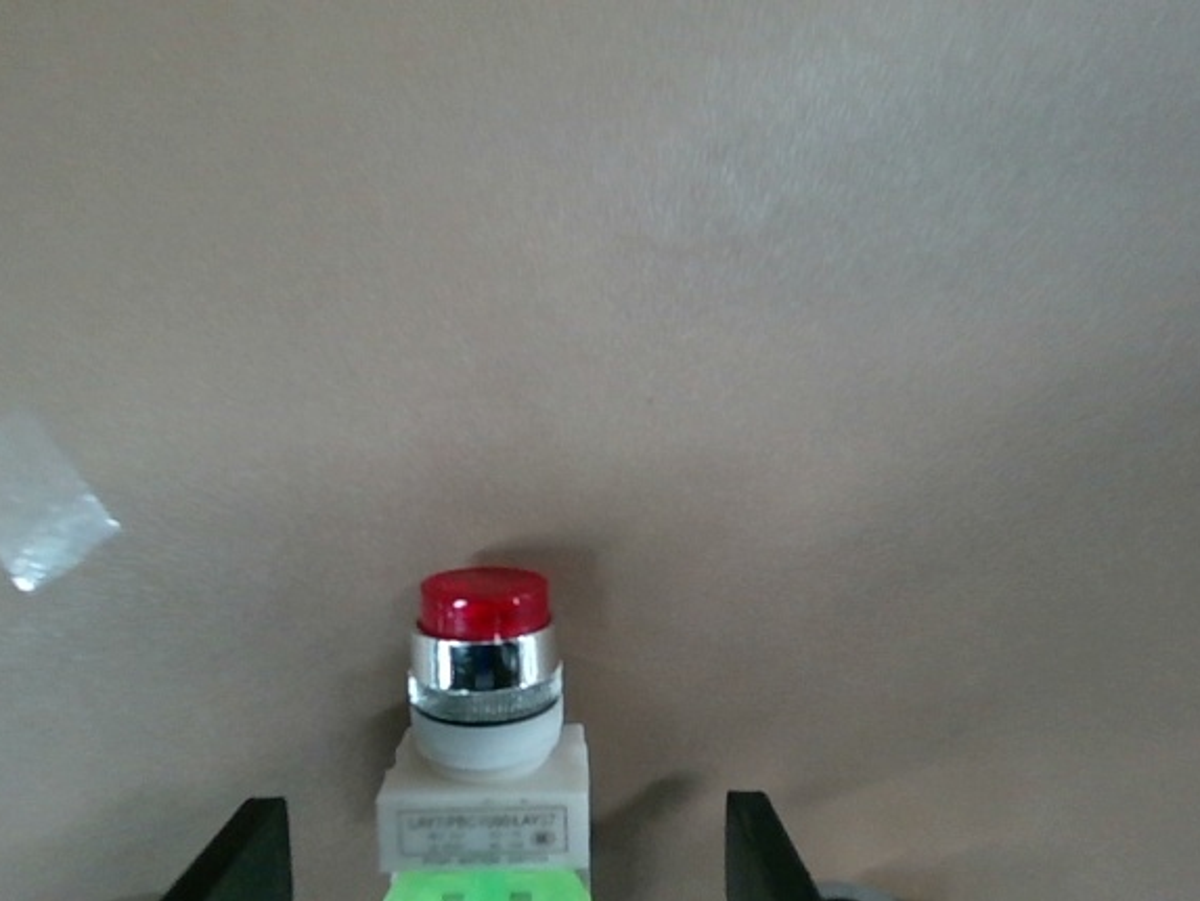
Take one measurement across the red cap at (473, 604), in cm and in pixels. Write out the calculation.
Real size ≈ 2.1 cm
Endpoints: (421, 604), (547, 604)
Size in the image = 547 - 421 = 126 px
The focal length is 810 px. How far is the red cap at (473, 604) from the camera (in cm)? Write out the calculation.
Depth = focal length · real size / size in the image = 810 · 2.1 / 126 = 13.5 cm
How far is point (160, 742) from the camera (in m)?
0.163
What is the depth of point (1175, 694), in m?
0.164
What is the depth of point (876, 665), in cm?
16.2
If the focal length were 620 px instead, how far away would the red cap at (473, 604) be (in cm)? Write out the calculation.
Depth = focal length · real size / size in the image = 620 · 2.1 / 126 = 10.3 cm
